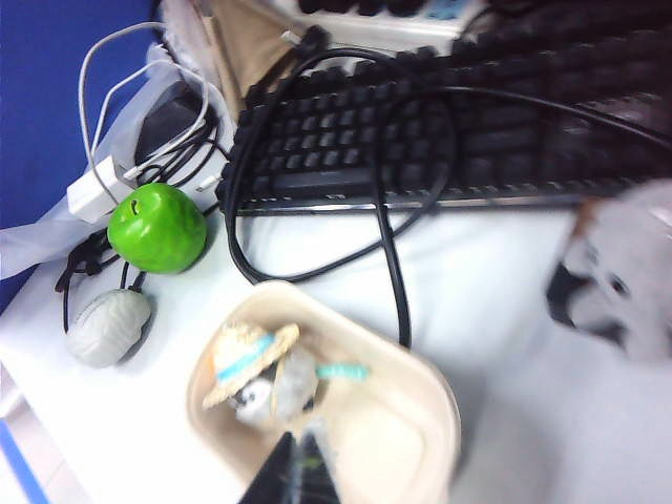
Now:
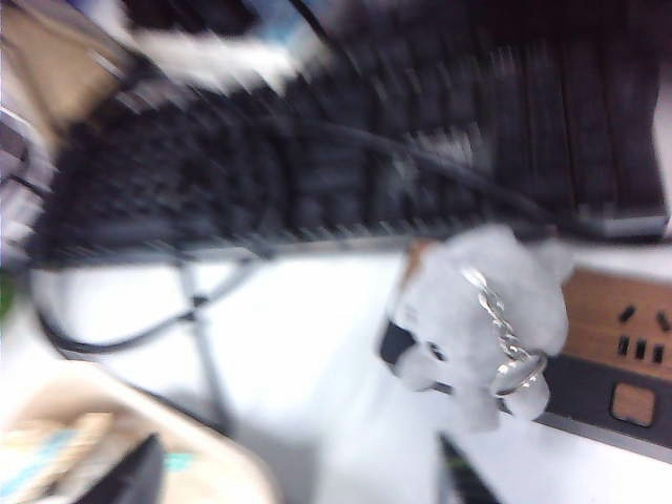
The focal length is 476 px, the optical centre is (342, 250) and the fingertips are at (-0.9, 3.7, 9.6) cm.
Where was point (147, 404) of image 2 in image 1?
[339, 317]
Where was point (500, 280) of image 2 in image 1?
out of view
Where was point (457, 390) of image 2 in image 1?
[634, 325]
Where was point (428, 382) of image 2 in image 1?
[602, 320]
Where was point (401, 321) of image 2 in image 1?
[576, 264]
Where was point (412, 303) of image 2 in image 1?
[594, 244]
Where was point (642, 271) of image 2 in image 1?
out of view
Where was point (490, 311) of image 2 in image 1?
out of view
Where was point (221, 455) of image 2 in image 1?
[403, 360]
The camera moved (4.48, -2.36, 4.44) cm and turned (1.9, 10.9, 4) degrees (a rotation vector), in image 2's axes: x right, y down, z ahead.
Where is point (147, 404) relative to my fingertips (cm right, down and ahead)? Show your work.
Match in image 1: (339, 317)
Lens distortion: small
Corrected for the turn = (339, 317) rotated by (-1.9, -10.9, -4) degrees = (252, 338)
Shift in x = 252 - 147 = 105 px
Pixels from centre = 252 - 342 = -90 px
Depth = (focal length * move right - pixels from centre * move ahead) / shift = (476 * 4.48 - (-90) * 4.44) / 105 = (2132.48 - (-399.6)) / 105 = 2532.08 / 105 = 24.1 cm
Right of the camera = (x - centre x) * depth / focal length = (147 - 342) * 24.1 / 476 = -9.9 cm
Down from the camera = (y - centre y) * depth / focal length = (404 - 250) * 24.1 / 476 = 7.8 cm
From the fingertips = (right, down, depth) - fingertips = (-9.9, 7.8, 24.1) - (-0.9, 3.7, 9.6) = (-9.0, 4.1, 14.5) cm
Is that point where the fingertips would close? no
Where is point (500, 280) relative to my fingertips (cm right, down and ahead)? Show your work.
Match in image 1: out of view, so can't triangulate
Depth ≈ 17.6 cm
Right of the camera = (x - centre x) * depth / focal length = (500 - 342) * 17.6 / 476 = 5.8 cm
Down from the camera = (y - centre y) * depth / focal length = (280 - 250) * 17.6 / 476 = 1.1 cm
From the fingertips = (right, down, depth) - fingertips = (5.8, 1.1, 17.6) - (-0.9, 3.7, 9.6) = (6.7, -2.6, 8.0) cm
Is that point where the fingertips would close? no
